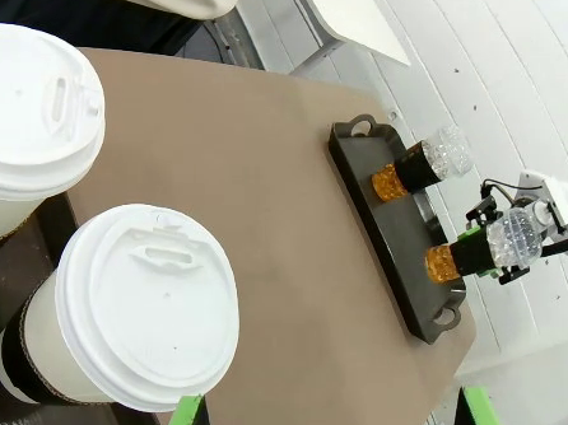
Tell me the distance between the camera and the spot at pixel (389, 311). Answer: Roughly 68.2 centimeters.
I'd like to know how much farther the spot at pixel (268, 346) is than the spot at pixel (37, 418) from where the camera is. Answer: Roughly 20.1 centimeters.
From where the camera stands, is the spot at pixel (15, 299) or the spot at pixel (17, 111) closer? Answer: The spot at pixel (17, 111).
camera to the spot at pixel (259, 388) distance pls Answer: Roughly 42.4 centimeters.
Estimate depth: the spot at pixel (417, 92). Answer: Roughly 141.8 centimeters.
